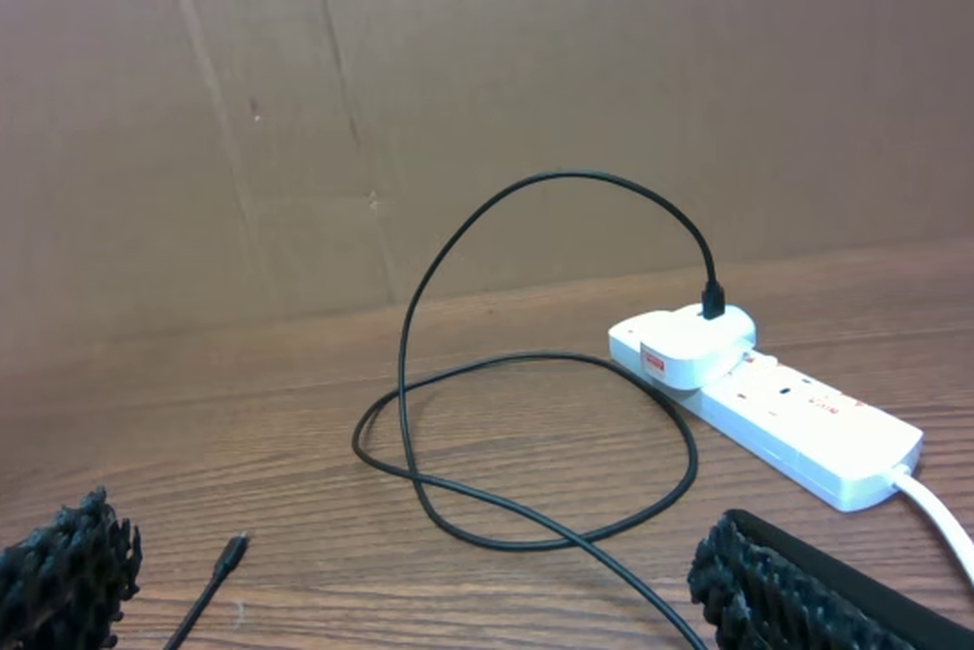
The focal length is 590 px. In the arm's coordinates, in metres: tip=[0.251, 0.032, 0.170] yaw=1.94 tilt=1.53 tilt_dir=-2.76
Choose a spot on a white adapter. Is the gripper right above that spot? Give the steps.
White adapter: at (679, 343)
Going straight down, the gripper lands: below the picture
Gap right in the picture ≈ 0.134 m
Gap up in the picture ≈ 0.259 m
Picture right, in the arm's axes = (cos(yaw), sin(yaw)) = (cos(1.94), sin(1.94)) = (-0.361, 0.933)
Picture up, in the arm's axes = (-sin(yaw), cos(yaw)) = (-0.933, -0.361)
Move = gap right * picture right + gap up * picture up = 0.134 * (-0.361, 0.933) + 0.259 * (-0.933, -0.361) = (-0.290, 0.032) m
Goal = tip + move = (0.251, 0.032) + (-0.290, 0.032) = (-0.039, 0.064) m
Distance to move = sqrt((-0.290)^2 + 0.032^2) = 0.292 m
Lined up (within 0.02 m)? 0.292 >= 0.02, so no
